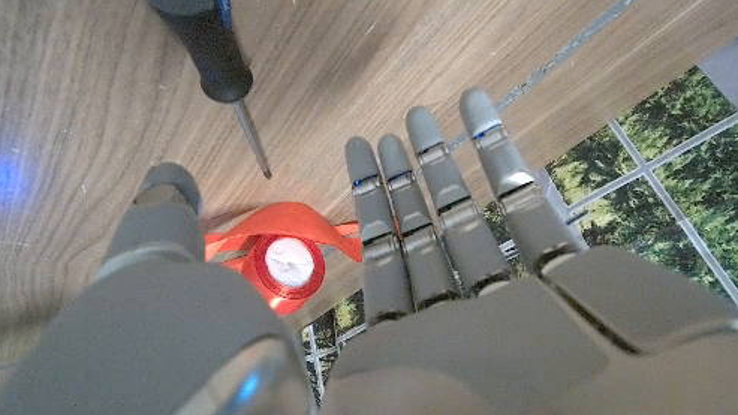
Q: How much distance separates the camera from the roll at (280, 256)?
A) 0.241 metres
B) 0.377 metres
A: B
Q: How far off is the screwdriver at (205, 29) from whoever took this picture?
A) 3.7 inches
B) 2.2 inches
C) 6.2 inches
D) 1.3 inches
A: C
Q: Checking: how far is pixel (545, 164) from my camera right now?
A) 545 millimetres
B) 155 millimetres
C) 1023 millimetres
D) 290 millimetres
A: A
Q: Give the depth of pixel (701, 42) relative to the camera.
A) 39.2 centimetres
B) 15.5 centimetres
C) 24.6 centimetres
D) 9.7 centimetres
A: A
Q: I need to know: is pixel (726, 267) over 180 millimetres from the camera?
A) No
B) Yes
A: B
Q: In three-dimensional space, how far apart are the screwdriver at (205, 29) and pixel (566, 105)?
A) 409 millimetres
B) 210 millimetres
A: A
